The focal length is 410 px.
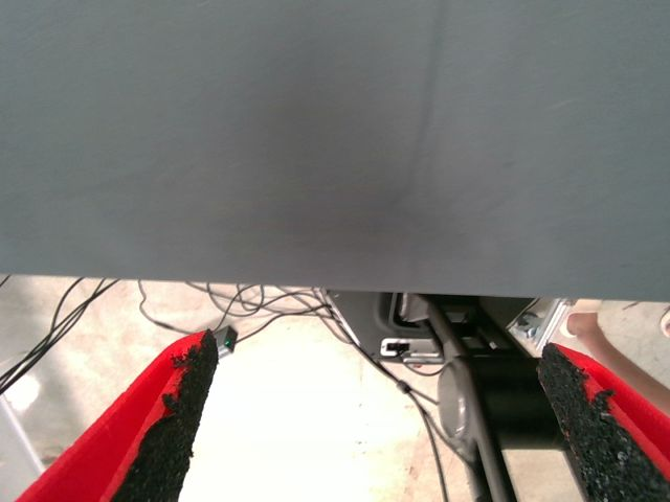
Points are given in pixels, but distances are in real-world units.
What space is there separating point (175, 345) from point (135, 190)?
147 millimetres

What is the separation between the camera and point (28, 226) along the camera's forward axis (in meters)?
0.217

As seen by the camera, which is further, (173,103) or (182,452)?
(173,103)

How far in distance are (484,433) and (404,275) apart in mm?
326

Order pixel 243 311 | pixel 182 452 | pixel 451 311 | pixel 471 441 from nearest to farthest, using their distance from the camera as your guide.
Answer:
pixel 182 452 < pixel 471 441 < pixel 451 311 < pixel 243 311

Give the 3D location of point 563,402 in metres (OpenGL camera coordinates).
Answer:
(0.048, -0.032, -0.088)

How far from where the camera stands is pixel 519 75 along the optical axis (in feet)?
0.607

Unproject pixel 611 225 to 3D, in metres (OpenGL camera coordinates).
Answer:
(0.153, 0.017, -0.228)

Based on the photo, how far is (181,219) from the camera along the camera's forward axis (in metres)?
0.217

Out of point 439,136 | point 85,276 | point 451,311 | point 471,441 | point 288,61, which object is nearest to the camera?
point 288,61

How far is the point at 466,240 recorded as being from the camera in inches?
9.11

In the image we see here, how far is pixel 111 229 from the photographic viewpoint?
220 millimetres

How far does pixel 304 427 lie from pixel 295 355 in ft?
1.460

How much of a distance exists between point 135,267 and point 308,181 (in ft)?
0.374

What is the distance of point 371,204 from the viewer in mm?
218

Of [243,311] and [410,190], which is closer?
[410,190]

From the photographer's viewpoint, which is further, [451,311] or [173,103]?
[451,311]

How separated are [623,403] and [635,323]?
168.6cm

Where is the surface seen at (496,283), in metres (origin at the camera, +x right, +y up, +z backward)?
(0.095, -0.018, -0.248)

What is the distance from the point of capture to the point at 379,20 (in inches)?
6.76

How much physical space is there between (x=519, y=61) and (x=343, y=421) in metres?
1.762

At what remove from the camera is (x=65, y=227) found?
0.218 metres

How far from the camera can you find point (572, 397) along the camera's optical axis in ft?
0.279
